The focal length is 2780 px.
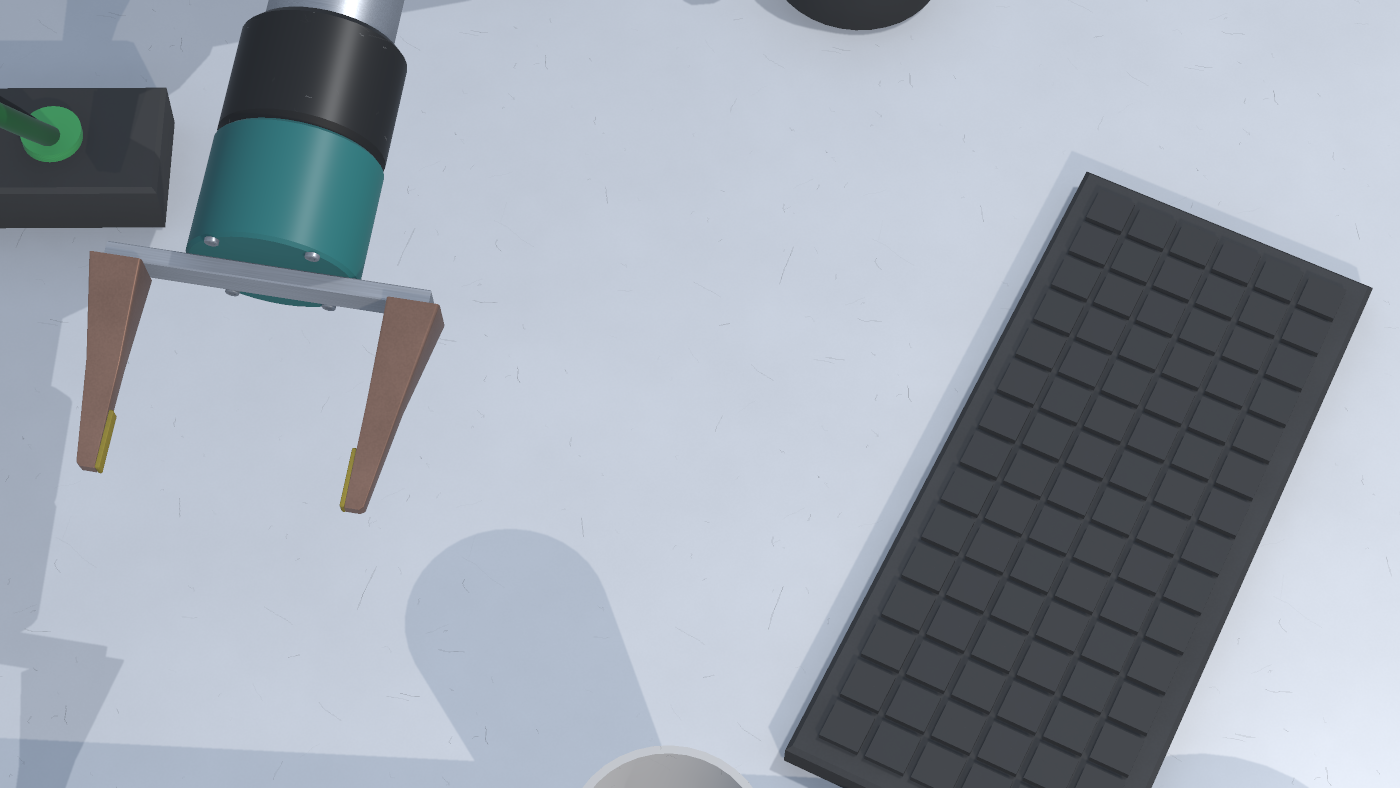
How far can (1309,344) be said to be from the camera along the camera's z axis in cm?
114.6

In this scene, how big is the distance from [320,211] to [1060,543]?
34.2 cm

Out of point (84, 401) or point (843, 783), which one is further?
point (843, 783)

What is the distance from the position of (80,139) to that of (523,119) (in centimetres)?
19.0

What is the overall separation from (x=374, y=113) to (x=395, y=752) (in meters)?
0.262

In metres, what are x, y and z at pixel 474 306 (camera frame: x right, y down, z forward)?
(-0.095, -0.037, 1.166)

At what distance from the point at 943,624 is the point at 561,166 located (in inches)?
10.78

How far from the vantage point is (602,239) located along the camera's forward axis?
1.185m

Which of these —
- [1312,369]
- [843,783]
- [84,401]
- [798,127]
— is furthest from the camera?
[798,127]

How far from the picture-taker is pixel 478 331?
3.805ft

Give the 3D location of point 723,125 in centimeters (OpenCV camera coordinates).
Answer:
(1.0, -11.7, 121.6)

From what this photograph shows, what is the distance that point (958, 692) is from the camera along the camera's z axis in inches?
41.83

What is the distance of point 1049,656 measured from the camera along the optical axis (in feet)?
3.514

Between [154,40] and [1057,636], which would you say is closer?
[1057,636]

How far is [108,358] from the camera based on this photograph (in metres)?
0.923

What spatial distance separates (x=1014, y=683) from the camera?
106.5 cm

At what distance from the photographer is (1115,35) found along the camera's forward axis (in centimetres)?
124.7
